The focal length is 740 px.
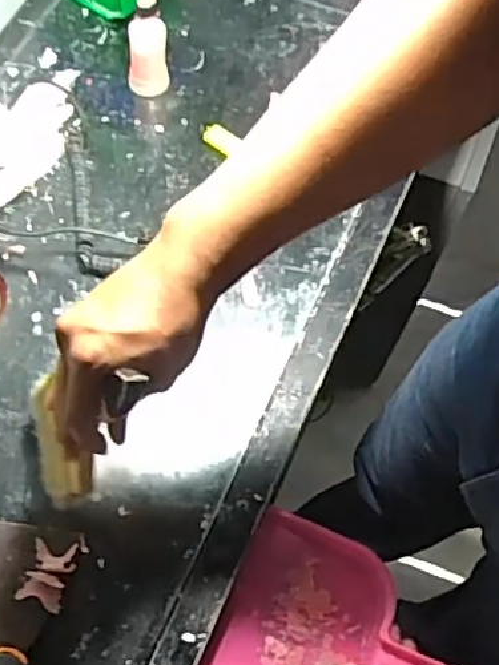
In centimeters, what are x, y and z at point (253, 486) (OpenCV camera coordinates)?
(0.2, 13.3, 63.1)

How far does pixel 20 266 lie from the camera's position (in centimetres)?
71.8

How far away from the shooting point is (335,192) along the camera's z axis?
1.443ft

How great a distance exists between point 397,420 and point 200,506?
24.8 cm

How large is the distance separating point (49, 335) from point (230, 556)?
0.26 m

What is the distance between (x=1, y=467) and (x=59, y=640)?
153 mm

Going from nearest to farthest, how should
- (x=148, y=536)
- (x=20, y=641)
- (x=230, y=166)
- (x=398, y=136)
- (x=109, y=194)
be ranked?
(x=398, y=136) → (x=230, y=166) → (x=20, y=641) → (x=148, y=536) → (x=109, y=194)

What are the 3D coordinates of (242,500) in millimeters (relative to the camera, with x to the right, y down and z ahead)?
(-7, 141, 607)

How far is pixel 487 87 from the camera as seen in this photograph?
16.36 inches

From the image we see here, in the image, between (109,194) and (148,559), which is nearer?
(148,559)

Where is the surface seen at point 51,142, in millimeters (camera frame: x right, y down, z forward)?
(-209, -195, 779)

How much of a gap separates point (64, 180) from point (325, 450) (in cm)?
71.8

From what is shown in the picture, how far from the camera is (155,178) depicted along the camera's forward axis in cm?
76.3

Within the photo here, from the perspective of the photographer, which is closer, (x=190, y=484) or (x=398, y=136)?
(x=398, y=136)

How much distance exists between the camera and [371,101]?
0.41 metres

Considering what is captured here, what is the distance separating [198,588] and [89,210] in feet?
1.23

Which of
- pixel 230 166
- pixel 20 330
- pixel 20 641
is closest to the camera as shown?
pixel 230 166

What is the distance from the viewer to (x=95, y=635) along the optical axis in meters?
0.54

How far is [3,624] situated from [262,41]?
0.66 metres

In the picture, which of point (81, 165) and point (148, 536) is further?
point (81, 165)

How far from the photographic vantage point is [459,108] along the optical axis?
1.378 ft

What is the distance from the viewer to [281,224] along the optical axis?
0.44 m

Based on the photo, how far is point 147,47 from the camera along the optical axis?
0.78m
